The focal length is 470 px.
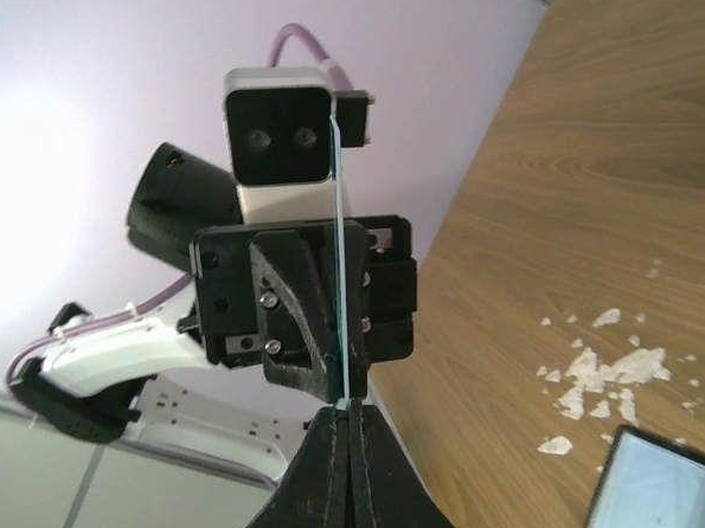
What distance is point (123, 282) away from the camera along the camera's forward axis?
76.0 cm

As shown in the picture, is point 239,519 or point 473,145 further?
point 239,519

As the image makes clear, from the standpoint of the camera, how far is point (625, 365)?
1.209 feet

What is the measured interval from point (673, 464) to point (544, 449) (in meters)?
0.12

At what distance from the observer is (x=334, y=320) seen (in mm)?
150

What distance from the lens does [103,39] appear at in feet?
2.21

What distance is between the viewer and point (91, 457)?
84.3 cm

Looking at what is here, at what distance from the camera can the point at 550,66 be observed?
663 mm

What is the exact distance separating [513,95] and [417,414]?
51.1 centimetres

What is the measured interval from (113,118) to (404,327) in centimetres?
66.9

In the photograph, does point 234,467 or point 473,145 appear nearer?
point 473,145

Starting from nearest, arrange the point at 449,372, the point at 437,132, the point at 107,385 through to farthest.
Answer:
1. the point at 107,385
2. the point at 449,372
3. the point at 437,132

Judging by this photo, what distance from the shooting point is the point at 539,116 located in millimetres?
636

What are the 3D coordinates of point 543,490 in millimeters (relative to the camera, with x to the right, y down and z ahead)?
(163, 194, 392)

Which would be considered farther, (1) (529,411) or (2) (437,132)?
(2) (437,132)

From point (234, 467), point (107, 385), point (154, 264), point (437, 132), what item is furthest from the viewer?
point (234, 467)

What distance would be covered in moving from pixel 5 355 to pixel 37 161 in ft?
1.09

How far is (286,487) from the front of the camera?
61mm

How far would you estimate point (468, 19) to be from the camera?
2.555 ft

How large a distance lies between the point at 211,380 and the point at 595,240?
2.173ft

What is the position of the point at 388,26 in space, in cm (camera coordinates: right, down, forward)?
(5.8, -38.8, 75.9)

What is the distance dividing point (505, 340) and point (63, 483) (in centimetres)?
84.7

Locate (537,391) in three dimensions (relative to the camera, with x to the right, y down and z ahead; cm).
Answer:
(17.8, 12.3, 44.4)
